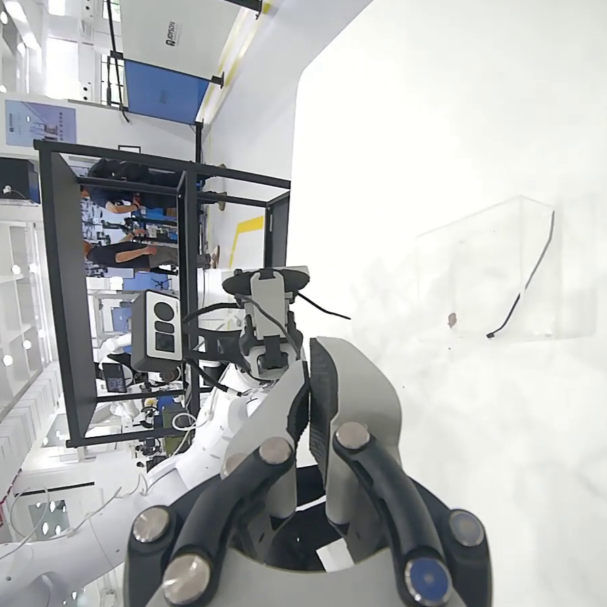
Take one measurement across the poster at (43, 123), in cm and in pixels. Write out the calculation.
Physical size: about 64.2 cm
Endpoints: (6, 123), (75, 123)
Size in the image = 75 - 6 = 69 px
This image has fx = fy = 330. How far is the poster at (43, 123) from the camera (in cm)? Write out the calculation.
Depth = focal length * physical size / size in the image = 330 * 64.2 / 69 = 307.0 cm
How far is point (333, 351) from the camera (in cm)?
10.9
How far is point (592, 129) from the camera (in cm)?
19.1
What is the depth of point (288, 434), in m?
0.09
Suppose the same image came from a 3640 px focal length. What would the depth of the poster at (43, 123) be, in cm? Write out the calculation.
Depth = focal length * physical size / size in the image = 3640 * 64.2 / 69 = 3386.8 cm
